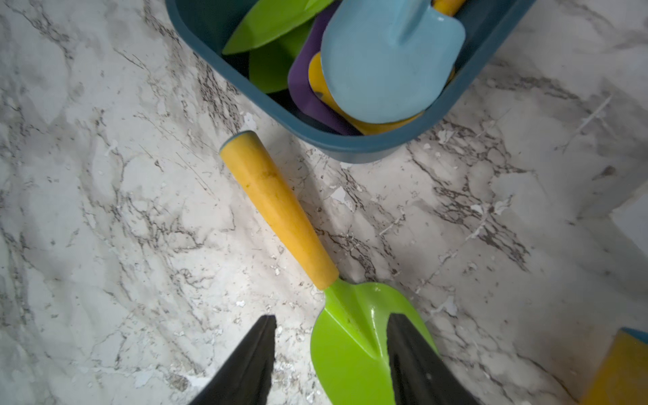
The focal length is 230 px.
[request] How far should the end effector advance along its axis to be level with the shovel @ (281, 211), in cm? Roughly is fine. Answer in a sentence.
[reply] The forward distance from the fingertips along the tool axis to the shovel @ (281, 211) is 6 centimeters.
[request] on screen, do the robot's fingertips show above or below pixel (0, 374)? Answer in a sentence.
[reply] In the image, the robot's fingertips are above pixel (0, 374).
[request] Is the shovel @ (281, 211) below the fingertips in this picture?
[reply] No.
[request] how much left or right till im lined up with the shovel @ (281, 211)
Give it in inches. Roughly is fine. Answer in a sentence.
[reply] Laterally, the shovel @ (281, 211) lies away from the gripper tips by 1 inch to the left.
